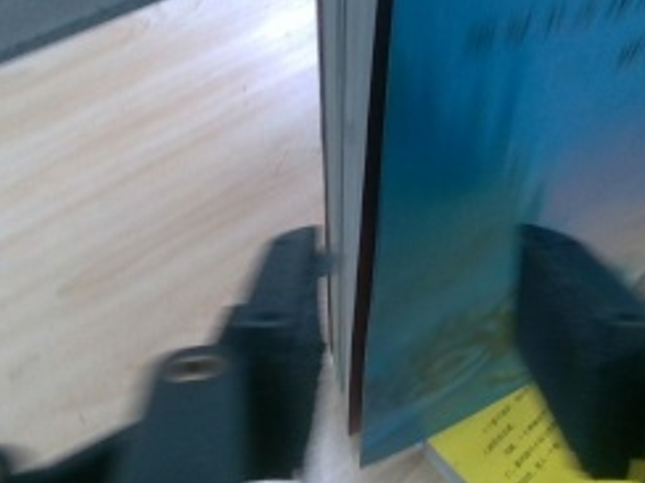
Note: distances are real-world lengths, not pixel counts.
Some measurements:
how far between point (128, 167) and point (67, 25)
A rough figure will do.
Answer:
approx. 124 centimeters
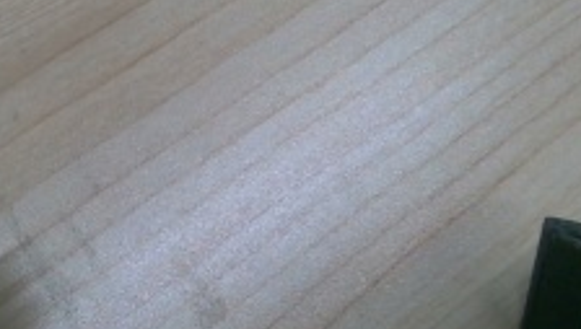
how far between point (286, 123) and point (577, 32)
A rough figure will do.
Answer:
approx. 7 centimeters
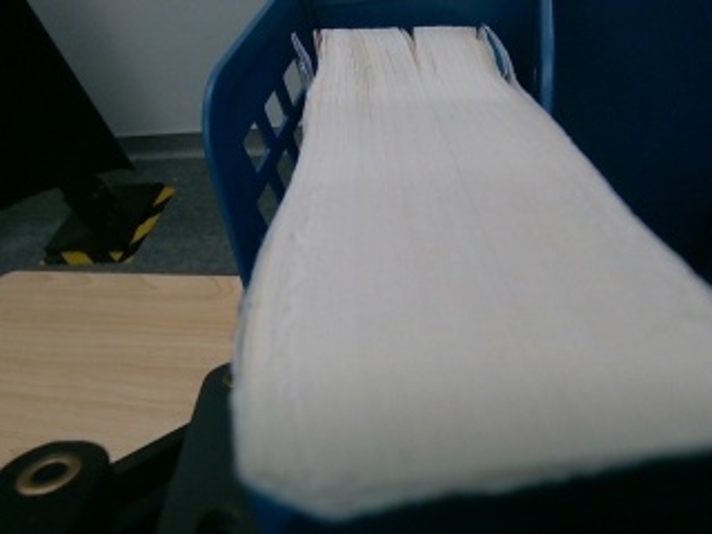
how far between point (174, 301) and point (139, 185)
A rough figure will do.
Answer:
approx. 134 centimeters
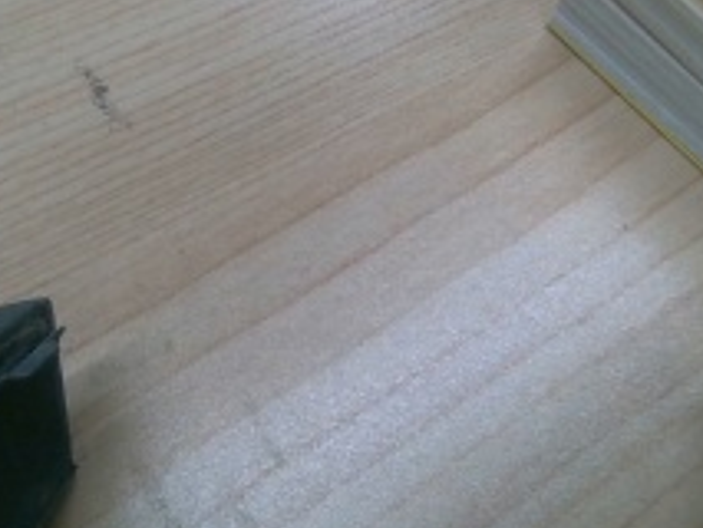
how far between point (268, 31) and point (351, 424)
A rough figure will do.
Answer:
approx. 7 centimeters
